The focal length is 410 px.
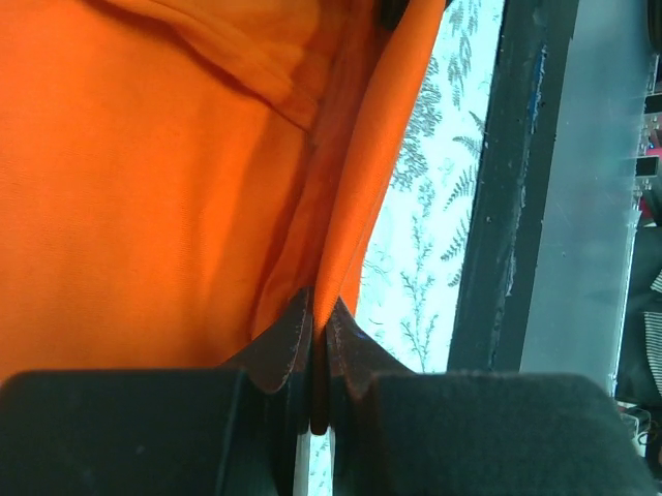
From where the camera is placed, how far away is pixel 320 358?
0.11 meters

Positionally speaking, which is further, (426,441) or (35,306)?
(35,306)

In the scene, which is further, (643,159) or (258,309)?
(643,159)

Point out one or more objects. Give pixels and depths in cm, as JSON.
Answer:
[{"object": "fabric", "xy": [156, 186], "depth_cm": 11.9}]

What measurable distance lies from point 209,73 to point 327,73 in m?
0.05

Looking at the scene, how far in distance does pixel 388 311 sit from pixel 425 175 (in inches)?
3.09

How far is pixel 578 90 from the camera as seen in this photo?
15.90 inches

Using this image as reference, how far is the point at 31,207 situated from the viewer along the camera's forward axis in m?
0.10

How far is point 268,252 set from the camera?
0.15 m

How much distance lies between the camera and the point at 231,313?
0.461 ft

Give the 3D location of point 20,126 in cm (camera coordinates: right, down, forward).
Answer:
(-7.2, -3.0, 9.6)

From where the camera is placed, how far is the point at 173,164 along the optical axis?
121 millimetres

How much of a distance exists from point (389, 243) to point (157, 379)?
0.593 feet

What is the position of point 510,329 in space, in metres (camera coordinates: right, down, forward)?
(0.151, 0.062, 0.325)

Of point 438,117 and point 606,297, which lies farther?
point 606,297

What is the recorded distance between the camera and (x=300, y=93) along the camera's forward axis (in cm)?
14.8

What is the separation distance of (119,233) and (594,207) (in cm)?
52.9

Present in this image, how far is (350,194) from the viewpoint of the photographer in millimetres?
128
